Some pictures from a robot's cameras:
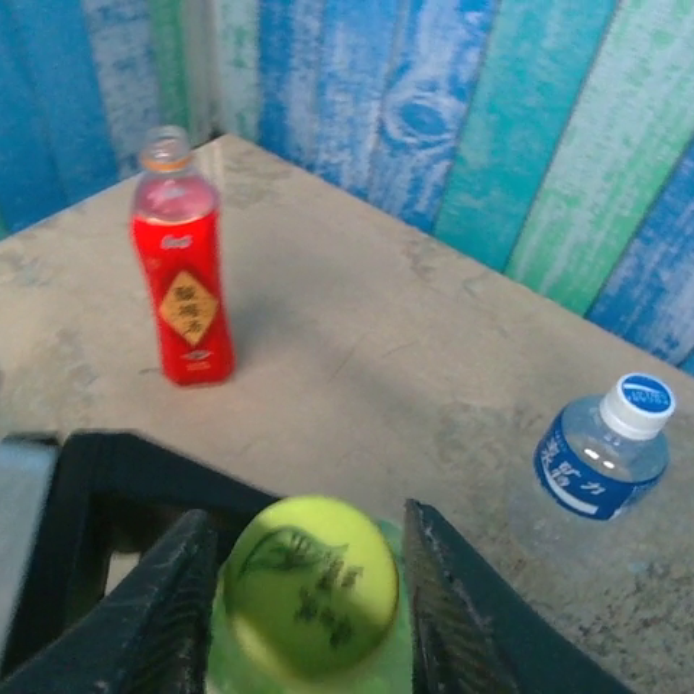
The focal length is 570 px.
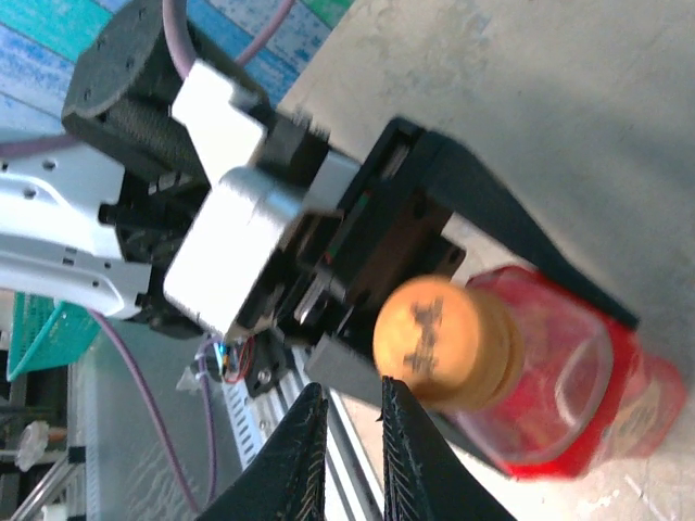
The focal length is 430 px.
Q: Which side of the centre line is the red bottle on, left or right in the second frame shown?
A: right
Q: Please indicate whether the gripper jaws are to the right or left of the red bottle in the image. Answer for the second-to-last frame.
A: right
